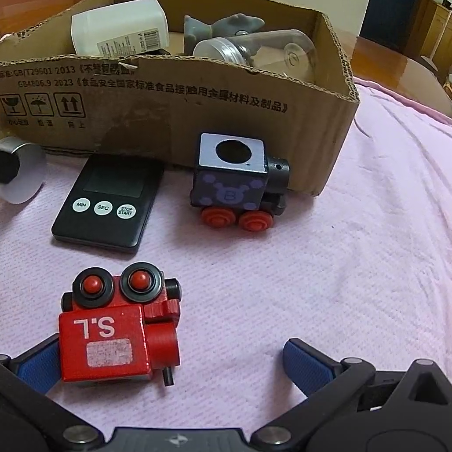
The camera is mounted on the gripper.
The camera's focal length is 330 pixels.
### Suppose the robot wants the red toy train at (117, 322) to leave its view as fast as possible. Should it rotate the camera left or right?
right

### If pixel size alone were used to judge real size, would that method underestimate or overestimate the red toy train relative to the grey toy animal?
overestimate

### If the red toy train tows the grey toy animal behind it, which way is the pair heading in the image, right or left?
left

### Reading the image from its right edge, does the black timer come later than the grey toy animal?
yes

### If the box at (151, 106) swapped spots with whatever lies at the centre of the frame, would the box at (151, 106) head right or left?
right

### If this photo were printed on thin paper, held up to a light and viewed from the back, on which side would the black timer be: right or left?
right

